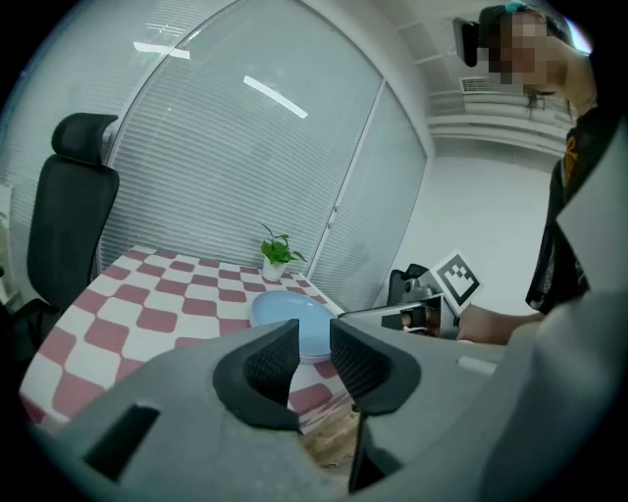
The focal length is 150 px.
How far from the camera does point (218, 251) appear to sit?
1.974ft

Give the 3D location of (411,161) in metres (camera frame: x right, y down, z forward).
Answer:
(1.008, -0.898, 1.234)

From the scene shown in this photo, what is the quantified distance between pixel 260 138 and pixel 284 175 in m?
0.20

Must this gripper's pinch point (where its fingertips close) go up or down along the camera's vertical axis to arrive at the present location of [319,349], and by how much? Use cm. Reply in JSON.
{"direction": "down", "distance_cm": 19.1}

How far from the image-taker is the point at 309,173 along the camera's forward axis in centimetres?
72.2

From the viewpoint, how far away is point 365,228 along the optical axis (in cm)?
110.4

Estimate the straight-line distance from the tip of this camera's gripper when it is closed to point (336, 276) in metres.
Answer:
0.99

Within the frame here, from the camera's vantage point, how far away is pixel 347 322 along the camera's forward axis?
0.10 m

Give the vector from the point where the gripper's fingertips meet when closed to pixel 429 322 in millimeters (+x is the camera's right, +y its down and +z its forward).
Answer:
(139, 41, 38)

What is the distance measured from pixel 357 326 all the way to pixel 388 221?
136.9 cm

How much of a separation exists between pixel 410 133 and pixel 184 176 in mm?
1854

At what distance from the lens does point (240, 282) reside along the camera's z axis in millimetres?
505

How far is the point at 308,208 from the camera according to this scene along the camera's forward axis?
2.596 feet

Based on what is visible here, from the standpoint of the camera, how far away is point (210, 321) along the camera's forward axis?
11.03 inches

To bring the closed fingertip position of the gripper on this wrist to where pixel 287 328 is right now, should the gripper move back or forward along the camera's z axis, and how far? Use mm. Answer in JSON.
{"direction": "back", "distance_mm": 19}

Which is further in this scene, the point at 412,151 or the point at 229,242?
the point at 412,151

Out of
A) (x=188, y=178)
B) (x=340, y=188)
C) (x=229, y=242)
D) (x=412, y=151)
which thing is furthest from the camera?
(x=412, y=151)

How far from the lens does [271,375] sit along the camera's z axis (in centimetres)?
6.9

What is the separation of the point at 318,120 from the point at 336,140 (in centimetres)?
15.4

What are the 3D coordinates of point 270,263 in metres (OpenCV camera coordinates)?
(-0.167, 0.058, 0.553)

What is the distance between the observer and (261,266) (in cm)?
74.6

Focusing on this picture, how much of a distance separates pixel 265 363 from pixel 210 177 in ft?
2.20

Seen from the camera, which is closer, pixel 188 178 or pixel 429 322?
pixel 429 322

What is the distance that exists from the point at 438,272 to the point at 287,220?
0.68 meters

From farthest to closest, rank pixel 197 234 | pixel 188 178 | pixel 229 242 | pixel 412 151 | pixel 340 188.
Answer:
pixel 412 151, pixel 340 188, pixel 229 242, pixel 197 234, pixel 188 178

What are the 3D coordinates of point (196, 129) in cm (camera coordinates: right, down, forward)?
(-45.2, -45.8, 38.7)

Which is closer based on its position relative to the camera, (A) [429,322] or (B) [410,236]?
(A) [429,322]
